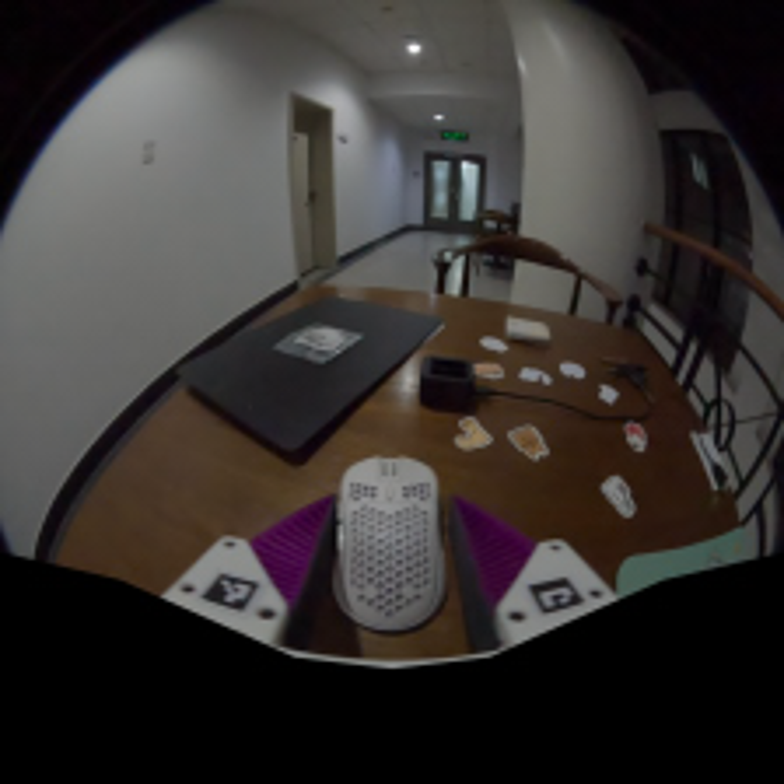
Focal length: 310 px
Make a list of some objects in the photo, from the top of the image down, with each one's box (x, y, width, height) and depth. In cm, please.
wooden chair: [434, 234, 189, 92]; 103.8 cm
black laptop: [178, 298, 263, 160]; 31.0 cm
sticker: [480, 336, 28, 18]; 40.6 cm
black battery charger: [420, 357, 56, 56]; 28.1 cm
sticker: [560, 360, 24, 18]; 35.8 cm
sticker: [472, 364, 32, 18]; 34.8 cm
sticker: [598, 385, 22, 21]; 31.6 cm
sticker: [455, 416, 39, 36]; 26.6 cm
sticker: [623, 420, 25, 32]; 25.4 cm
sticker: [508, 424, 42, 38]; 26.1 cm
sticker: [602, 476, 35, 42]; 20.6 cm

